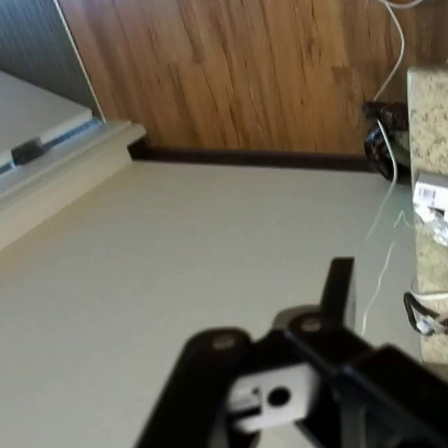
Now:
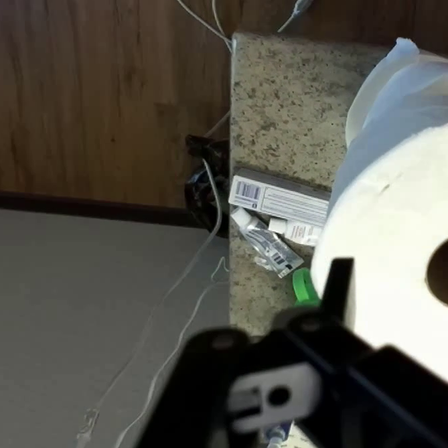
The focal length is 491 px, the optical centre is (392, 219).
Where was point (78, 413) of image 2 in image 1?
hidden
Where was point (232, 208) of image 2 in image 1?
[415, 203]
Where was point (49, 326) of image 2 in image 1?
[285, 267]
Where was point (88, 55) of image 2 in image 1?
[276, 33]
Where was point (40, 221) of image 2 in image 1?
[260, 176]
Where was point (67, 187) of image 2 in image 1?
[273, 143]
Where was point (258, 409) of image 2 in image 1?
on the gripper
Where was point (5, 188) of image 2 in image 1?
[231, 148]
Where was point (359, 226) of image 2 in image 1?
out of view
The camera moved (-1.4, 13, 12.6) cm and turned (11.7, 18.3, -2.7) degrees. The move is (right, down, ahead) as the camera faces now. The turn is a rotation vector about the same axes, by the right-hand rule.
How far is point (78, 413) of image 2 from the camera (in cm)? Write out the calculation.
Match in image 1: hidden, so can't triangulate
Depth ~ 69.8 cm
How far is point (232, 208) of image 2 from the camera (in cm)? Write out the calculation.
Match in image 1: (415, 203)
Lens distortion: small
Corrected for the turn = (415, 203) rotated by (-11.7, -18.3, 2.7) degrees = (252, 304)
Disparity in y = 304 - 208 = 96 px
Pixels from centre = 304 - 219 = 85 px
Depth = (focal length * move down - pixels from centre * move ahead) / disparity = (491 * 13 - 85 * 12.6) / 96 = (6383 - 1071) / 96 = 5312 / 96 = 55.3 cm
